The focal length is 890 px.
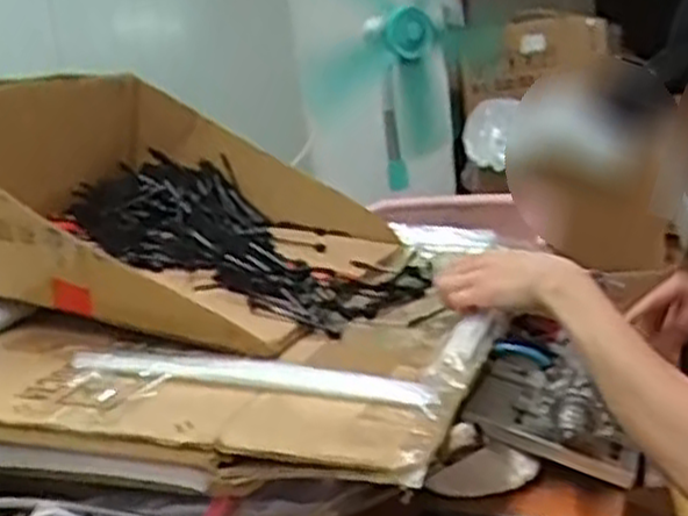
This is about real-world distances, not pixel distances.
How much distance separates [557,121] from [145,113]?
109.8cm

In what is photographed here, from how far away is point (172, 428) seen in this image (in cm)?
67.2

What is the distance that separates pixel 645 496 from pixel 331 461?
0.685 m

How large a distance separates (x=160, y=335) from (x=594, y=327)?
397 millimetres

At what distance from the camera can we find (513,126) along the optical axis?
7.490 ft

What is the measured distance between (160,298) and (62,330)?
0.124m

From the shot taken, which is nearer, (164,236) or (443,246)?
(164,236)

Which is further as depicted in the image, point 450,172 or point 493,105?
point 493,105

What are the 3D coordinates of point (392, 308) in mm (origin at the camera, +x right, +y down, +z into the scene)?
(51, 53, 945)

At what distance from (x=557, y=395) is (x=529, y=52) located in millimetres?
1797

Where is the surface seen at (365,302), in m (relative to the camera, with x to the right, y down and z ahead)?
(0.023, 0.047, 0.950)

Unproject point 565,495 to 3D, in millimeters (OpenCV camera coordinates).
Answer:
(191, 206, 781)

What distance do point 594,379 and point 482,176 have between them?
1362mm

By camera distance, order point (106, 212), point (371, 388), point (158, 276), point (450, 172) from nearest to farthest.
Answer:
point (371, 388), point (158, 276), point (106, 212), point (450, 172)

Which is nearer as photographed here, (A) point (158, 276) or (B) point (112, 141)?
(A) point (158, 276)

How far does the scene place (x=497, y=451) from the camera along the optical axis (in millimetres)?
826

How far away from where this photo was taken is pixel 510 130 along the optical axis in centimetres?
229.1

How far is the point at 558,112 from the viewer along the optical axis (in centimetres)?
205.6

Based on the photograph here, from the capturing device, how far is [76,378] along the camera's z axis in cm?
76.5

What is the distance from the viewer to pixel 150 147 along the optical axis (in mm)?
1257

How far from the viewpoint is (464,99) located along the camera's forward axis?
259.8 cm

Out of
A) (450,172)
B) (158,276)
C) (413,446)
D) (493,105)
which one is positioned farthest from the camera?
(493,105)

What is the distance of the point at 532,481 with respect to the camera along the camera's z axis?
0.818 m
